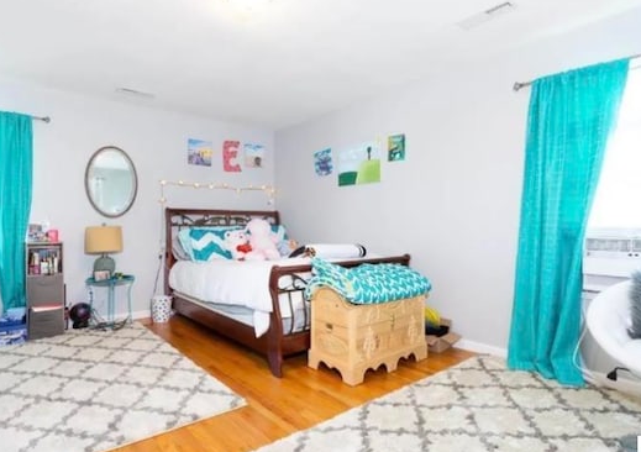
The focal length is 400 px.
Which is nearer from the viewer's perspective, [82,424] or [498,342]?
[82,424]

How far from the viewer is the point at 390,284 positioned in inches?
110

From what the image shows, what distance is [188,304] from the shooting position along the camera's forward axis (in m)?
4.05

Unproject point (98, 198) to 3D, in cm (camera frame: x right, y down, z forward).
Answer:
(-231, -29, 409)

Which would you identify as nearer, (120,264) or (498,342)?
(498,342)

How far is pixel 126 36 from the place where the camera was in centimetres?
270

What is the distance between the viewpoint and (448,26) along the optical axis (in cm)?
265

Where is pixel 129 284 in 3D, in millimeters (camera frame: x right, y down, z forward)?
(-2065, 629, 4294)

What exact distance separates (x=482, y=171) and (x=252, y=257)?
87.8 inches

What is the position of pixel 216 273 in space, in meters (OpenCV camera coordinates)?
(-0.91, 0.41, 3.51)

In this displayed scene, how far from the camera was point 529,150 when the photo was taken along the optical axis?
9.31ft

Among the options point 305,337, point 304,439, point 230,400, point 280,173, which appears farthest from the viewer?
point 280,173

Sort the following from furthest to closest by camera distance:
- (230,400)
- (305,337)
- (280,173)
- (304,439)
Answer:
(280,173) → (305,337) → (230,400) → (304,439)

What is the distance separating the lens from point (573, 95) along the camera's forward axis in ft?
8.62

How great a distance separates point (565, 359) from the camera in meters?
2.63

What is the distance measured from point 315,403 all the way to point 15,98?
3.80 m

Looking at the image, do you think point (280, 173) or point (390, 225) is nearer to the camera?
point (390, 225)

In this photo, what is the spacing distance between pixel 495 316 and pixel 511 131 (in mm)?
1414

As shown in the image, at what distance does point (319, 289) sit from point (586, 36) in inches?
97.2

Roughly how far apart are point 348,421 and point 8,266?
3.33m

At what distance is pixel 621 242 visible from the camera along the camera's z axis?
8.19 ft

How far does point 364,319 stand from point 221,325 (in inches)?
55.4

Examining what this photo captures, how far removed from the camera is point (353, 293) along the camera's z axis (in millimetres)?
2540
